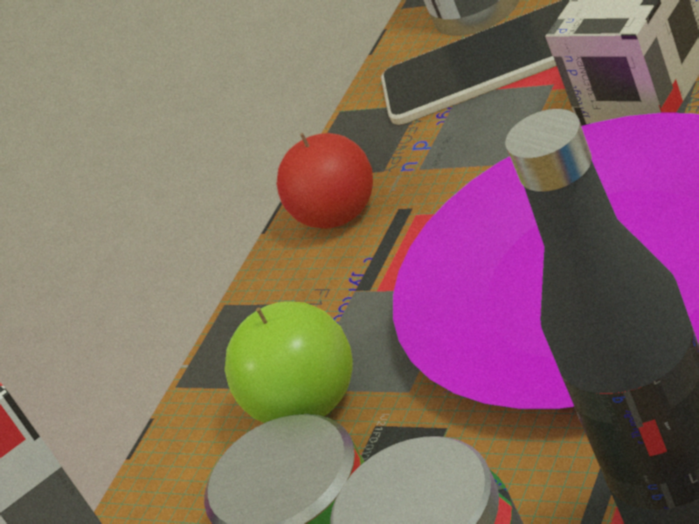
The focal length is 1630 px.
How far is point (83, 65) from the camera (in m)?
3.42
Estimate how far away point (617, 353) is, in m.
0.67
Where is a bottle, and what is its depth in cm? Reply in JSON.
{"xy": [612, 327], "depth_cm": 66.2}
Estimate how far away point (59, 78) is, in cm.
342.0
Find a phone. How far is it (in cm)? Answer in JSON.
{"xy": [471, 65], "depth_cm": 112.8}
